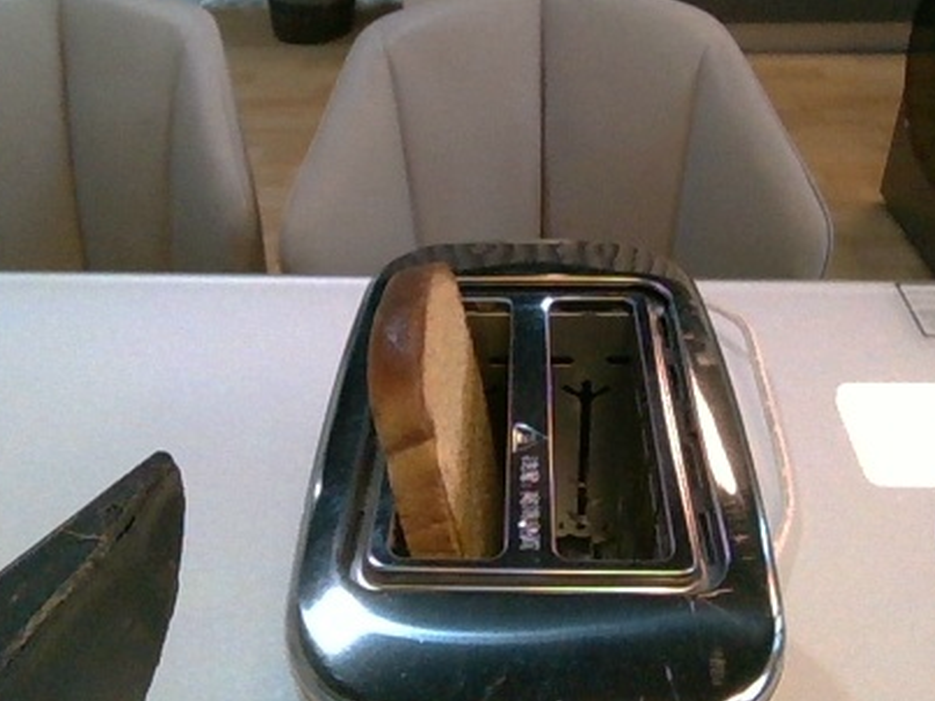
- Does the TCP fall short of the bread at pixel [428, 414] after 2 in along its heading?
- Yep.
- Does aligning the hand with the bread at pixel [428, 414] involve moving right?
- Nope.
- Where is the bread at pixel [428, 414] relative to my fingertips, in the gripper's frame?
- 1.0 in to the left / 4.4 in down / 6.1 in forward.
